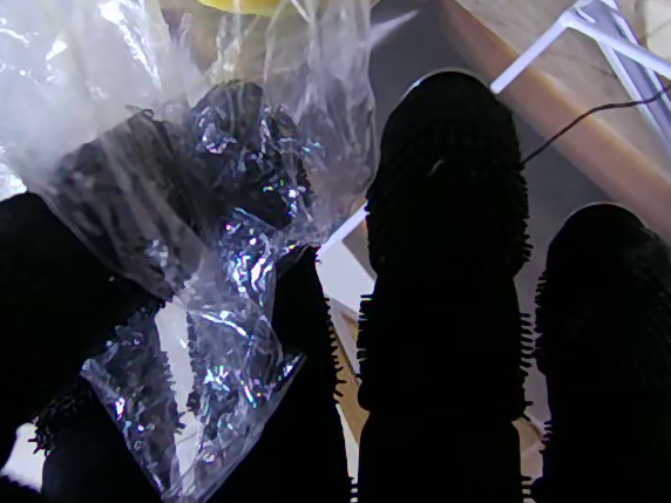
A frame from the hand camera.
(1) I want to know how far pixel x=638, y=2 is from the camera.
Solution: Approximately 0.226 metres
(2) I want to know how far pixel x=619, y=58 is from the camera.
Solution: Approximately 0.234 metres
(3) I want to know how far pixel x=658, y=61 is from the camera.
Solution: Approximately 0.200 metres
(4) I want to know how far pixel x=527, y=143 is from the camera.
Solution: Approximately 0.525 metres
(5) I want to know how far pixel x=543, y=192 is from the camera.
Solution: Approximately 0.513 metres
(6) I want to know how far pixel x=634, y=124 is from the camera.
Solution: Approximately 0.441 metres
